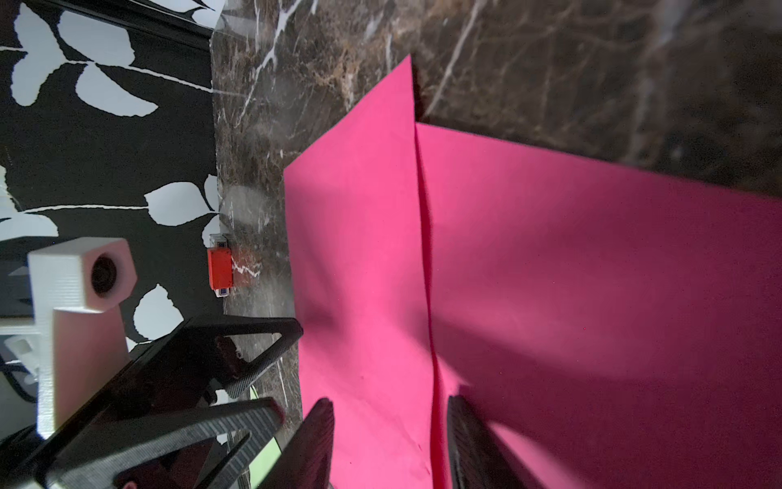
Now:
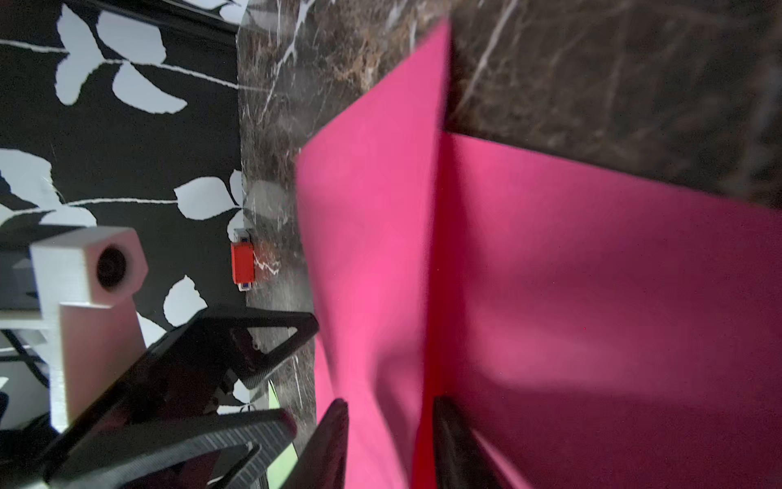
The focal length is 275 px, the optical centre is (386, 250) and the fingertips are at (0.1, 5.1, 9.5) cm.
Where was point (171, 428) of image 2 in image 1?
[165, 419]
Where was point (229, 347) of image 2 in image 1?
[213, 356]
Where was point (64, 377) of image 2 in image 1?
[53, 381]
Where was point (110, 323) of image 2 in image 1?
[99, 328]
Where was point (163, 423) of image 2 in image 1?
[157, 416]
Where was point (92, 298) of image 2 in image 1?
[86, 303]
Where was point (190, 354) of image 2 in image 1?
[175, 363]
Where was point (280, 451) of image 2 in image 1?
[268, 438]
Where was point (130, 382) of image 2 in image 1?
[117, 388]
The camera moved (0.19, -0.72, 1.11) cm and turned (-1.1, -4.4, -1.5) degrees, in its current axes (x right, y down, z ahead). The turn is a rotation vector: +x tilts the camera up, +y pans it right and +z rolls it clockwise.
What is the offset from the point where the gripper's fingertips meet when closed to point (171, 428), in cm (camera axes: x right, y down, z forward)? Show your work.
Match in image 1: (165, 419)
Lens distortion: small
Corrected for the turn = (165, 419) rotated by (1.1, 4.4, 1.5) degrees = (196, 398)
Disparity in y = 398 - 428 = -30 px
Pixels from centre = 398 - 250 = 148 px
Depth = (focal length * move down - pixels from centre * move ahead) / disparity = (275 * (-0.72) - 148 * 1.11) / (-30) = (-198 - 164.28) / (-30) = -362.28 / (-30) = 12.1 cm
Right of the camera ~ -9.5 cm
Down from the camera ~ 7.3 cm
Offset = (right, down, depth) - fingertips = (-9.5, 7.3, 12.1) - (0.1, 5.1, 9.5) = (-9.6, 2.2, 2.6) cm
If I closed now, would that point be between the fingertips? no
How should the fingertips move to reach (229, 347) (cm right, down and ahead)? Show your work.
Match in image 1: (213, 356)
Lens distortion: small
Corrected for the turn = (213, 356) rotated by (1.1, 4.4, 1.5) degrees = (240, 341)
Disparity in x = 240 - 229 = 11 px
Pixels from centre = 240 - 386 = -146 px
Depth = (focal length * move right - pixels from centre * move ahead) / disparity = (275 * 0.19 - (-146) * 1.11) / 11 = (52.25 - (-162.06)) / 11 = 214.31 / 11 = 19.5 cm
Right of the camera ~ -11.2 cm
Down from the camera ~ 6.4 cm
Offset = (right, down, depth) - fingertips = (-11.2, 6.4, 19.5) - (0.1, 5.1, 9.5) = (-11.3, 1.3, 10.0) cm
If I closed now, would that point be between the fingertips? no
